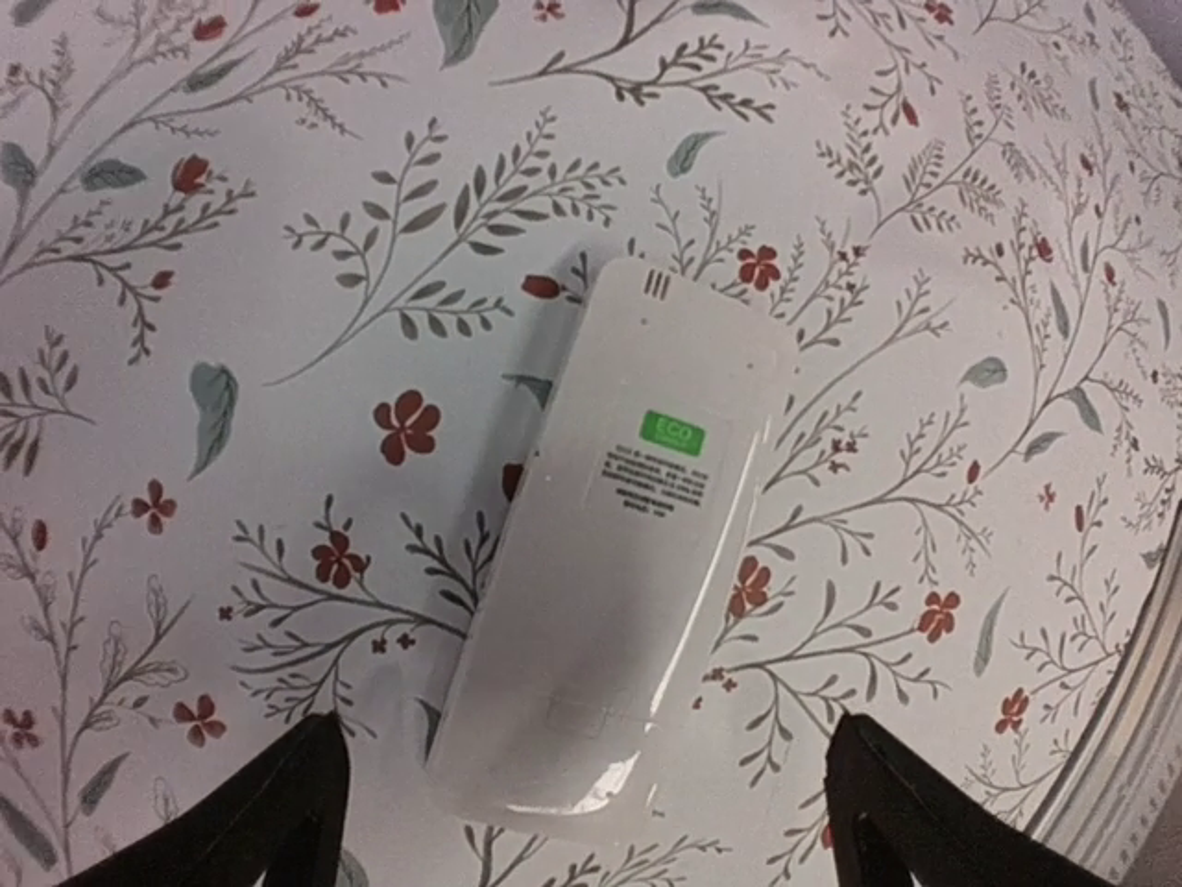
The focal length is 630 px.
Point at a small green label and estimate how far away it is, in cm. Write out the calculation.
Location: (662, 429)
Opposite edges: (644, 424), (702, 443)
Size in pixels = sqrt((702 - 644)**2 + (443 - 424)**2) = 61 px
True size ~ 1.4 cm
Depth = focal length * true size / size in pixels = 630 * 1.4 / 61 = 14.5 cm
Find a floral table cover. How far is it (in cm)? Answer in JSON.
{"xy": [309, 231], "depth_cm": 14.3}
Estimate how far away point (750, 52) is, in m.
0.178
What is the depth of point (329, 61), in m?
0.148
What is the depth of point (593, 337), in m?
0.142
